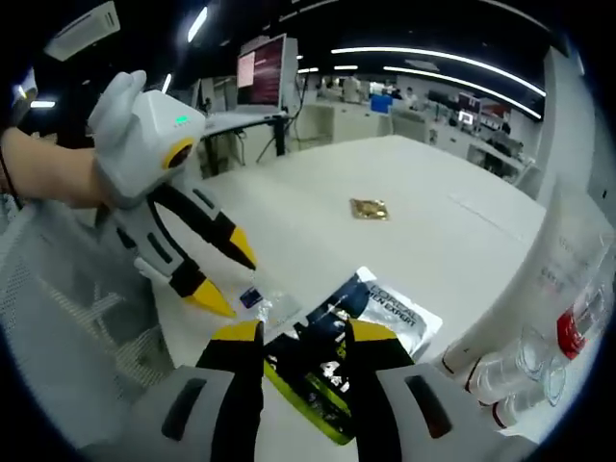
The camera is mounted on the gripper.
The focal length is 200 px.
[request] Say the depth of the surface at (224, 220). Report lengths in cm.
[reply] About 18.9 cm.
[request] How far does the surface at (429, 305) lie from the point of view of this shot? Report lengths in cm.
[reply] 19.1 cm from the camera.
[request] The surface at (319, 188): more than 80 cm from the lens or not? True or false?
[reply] false
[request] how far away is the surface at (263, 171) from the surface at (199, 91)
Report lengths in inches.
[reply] That's roughly 44.8 in.
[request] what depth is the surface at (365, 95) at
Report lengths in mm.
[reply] Maybe 3770 mm.
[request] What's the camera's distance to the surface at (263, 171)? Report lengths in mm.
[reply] 492 mm, roughly.
